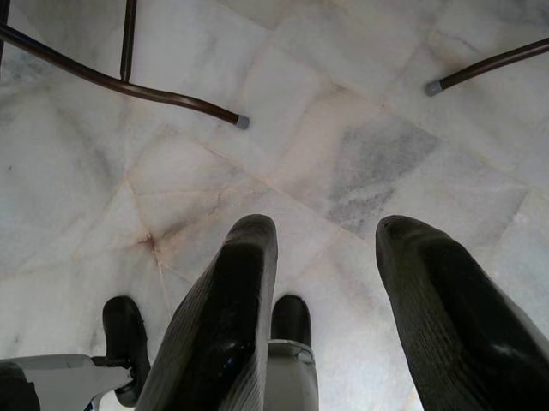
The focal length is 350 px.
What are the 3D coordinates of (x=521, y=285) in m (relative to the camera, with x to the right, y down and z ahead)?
(0.441, 0.148, 0.615)

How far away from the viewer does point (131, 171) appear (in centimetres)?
72.6

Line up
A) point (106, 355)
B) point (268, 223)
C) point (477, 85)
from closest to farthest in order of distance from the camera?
point (268, 223) → point (106, 355) → point (477, 85)

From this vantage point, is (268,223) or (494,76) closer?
(268,223)

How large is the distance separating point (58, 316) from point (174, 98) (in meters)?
0.48

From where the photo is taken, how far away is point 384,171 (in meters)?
0.67

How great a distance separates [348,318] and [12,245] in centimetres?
69.9

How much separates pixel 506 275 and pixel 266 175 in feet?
1.57

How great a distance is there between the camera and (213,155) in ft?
2.34

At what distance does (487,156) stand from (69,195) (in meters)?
0.85

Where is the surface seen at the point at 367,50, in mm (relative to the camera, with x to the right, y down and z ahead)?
(193, -318, 722)

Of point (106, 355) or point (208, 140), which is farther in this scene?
point (208, 140)

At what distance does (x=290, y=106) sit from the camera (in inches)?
28.16

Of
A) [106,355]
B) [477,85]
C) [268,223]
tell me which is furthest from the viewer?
[477,85]

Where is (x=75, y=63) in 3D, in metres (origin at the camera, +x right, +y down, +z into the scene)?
(-0.322, -0.224, 0.553)

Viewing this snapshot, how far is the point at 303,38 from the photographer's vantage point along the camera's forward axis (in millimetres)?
740

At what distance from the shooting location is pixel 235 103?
729mm

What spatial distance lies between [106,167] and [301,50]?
0.48 m

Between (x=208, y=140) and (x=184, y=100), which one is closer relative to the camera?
(x=184, y=100)

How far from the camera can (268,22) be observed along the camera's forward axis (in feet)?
2.48

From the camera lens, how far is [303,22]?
74.7 centimetres

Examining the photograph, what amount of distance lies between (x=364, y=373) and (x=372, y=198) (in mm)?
317

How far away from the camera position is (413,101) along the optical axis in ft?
2.27
